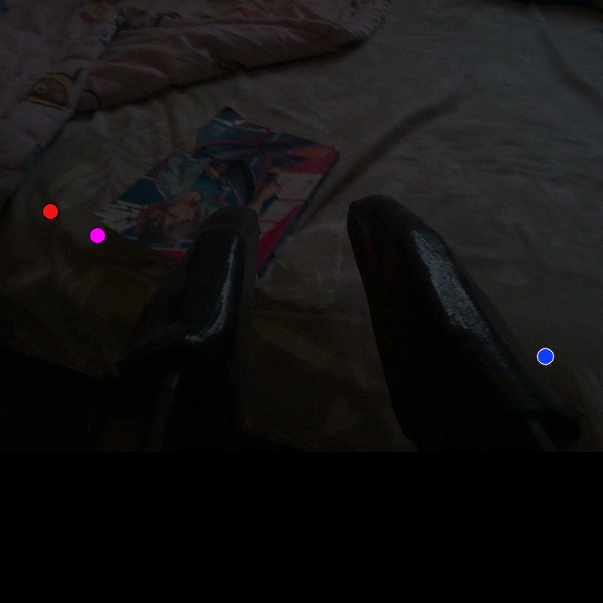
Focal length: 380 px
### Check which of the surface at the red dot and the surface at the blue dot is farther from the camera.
surface at the red dot

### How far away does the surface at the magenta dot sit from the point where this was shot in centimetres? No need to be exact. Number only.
33

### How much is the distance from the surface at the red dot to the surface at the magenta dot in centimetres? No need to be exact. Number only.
6

